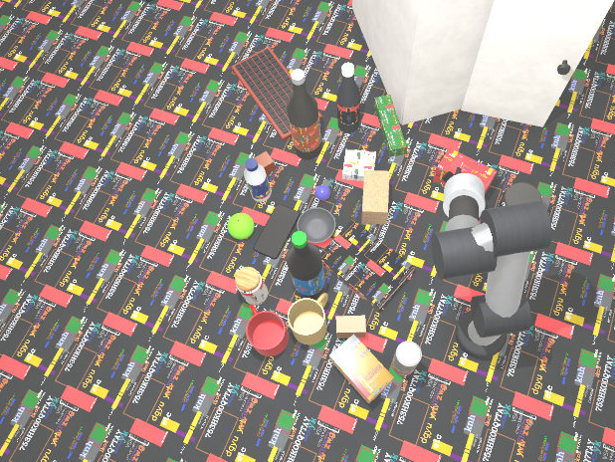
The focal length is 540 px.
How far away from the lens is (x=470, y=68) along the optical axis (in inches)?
52.82

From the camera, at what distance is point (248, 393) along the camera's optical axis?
1237mm

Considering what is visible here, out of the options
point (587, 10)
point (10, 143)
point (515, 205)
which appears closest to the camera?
point (515, 205)

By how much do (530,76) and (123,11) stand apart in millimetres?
1242

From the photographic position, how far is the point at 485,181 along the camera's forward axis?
4.327 ft

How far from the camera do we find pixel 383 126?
145.0cm

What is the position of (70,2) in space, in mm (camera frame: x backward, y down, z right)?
(-1773, -738, -767)

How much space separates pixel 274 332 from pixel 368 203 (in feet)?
1.261

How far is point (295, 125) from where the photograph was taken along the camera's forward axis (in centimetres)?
133.5

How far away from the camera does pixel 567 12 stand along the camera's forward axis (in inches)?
43.87

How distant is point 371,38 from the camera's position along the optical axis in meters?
1.539

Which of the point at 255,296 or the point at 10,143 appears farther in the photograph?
the point at 10,143

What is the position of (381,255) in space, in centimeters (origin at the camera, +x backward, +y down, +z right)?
(-130.9, 5.9, 18.0)

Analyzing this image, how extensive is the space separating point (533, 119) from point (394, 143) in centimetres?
37.5

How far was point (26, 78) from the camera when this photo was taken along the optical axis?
1.661m

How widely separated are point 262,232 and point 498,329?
0.623 m

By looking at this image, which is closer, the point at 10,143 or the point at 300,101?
the point at 300,101
